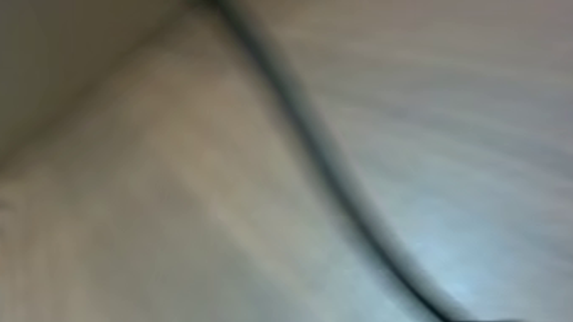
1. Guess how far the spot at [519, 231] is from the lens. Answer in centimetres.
28.7 centimetres
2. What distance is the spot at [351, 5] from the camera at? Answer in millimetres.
552 millimetres
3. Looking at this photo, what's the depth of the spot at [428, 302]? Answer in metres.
0.282 metres
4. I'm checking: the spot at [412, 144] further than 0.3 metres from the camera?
yep
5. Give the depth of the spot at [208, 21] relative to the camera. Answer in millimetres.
743 millimetres
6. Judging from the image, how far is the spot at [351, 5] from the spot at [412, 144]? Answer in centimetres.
23.0 centimetres
